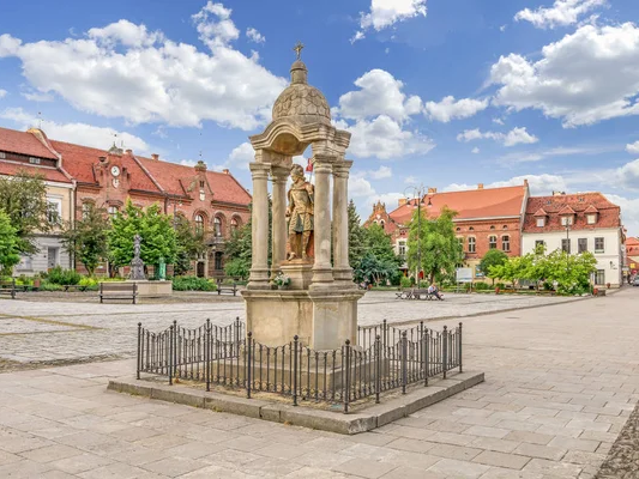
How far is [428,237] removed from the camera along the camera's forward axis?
56.9 m

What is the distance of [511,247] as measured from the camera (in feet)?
226

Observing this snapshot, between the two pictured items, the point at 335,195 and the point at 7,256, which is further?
the point at 7,256

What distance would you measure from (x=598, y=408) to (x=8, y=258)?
42116 millimetres

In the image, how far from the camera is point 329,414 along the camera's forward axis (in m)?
6.77

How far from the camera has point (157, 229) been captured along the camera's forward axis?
48.6 metres

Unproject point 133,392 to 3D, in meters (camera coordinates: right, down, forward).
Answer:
(-2.85, 2.35, 8.60)

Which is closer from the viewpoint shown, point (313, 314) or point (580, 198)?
point (313, 314)

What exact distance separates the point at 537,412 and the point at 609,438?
1.22m

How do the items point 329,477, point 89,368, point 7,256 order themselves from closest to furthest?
point 329,477
point 89,368
point 7,256

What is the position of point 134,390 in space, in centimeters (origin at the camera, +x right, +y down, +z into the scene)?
(-283, 232, 857)

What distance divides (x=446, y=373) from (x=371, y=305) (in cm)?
2179

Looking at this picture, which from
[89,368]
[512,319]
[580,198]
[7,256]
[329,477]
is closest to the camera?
[329,477]

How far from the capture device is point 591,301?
130 feet

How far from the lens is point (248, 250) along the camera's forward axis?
53914 mm

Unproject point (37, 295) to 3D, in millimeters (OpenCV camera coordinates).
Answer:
(-17127, 3388, 34119)

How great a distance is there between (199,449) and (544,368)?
25.3 feet

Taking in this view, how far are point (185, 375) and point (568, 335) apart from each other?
12505 mm

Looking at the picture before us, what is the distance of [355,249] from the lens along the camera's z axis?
57.4 m

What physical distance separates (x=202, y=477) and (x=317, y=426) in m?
1.88

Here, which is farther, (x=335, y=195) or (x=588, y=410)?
(x=335, y=195)

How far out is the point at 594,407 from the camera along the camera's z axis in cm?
777

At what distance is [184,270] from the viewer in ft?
187
